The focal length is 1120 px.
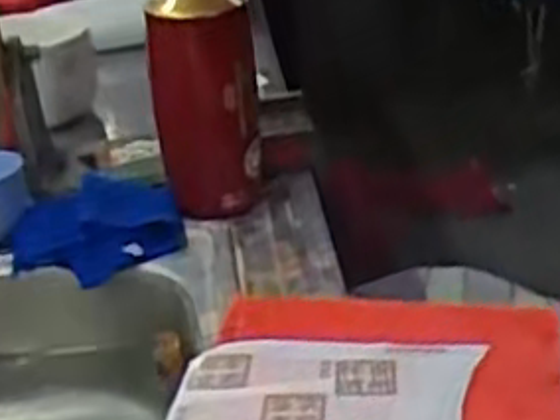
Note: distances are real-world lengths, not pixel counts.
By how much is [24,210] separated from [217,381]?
309mm

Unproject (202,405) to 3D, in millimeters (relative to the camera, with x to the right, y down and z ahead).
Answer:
(-45, 112, 650)

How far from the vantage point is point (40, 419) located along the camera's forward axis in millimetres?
834

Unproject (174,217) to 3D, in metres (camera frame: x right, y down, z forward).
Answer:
(-0.082, 0.006, 0.875)

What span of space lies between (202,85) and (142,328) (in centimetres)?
19.4

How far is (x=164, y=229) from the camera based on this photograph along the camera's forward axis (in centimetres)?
86.4

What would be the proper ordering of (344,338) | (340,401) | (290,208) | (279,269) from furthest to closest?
(290,208) > (279,269) > (344,338) > (340,401)

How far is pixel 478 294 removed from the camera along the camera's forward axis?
4.377ft

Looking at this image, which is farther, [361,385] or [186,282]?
[186,282]

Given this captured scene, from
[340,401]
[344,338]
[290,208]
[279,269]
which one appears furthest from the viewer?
[290,208]

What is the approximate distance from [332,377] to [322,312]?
0.090 m

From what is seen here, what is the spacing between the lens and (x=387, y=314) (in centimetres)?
73.0

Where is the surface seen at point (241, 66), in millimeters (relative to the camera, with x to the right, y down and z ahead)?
(-31, -117, 912)

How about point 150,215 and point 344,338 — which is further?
point 150,215

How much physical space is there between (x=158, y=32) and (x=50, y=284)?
0.685ft

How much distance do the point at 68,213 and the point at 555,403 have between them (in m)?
0.393

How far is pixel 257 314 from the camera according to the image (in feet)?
2.455

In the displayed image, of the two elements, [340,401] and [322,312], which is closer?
[340,401]

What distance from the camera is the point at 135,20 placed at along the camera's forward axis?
1.393m

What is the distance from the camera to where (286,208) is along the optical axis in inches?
36.48

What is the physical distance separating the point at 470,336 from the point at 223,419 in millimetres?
169

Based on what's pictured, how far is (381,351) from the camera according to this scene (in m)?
0.691

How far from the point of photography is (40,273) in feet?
2.829
